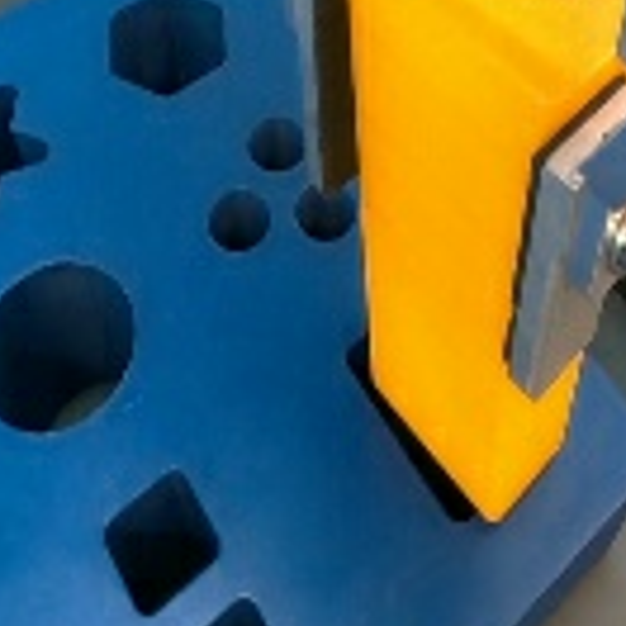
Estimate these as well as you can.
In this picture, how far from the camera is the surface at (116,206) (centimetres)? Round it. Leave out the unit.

24

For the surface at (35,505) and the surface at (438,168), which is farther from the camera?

surface at (35,505)

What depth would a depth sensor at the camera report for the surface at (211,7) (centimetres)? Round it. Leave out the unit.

28

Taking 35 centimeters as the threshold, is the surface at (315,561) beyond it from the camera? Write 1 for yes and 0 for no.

0

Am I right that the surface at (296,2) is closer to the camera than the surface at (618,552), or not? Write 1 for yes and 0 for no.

1

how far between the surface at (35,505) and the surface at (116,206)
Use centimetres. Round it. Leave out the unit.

8

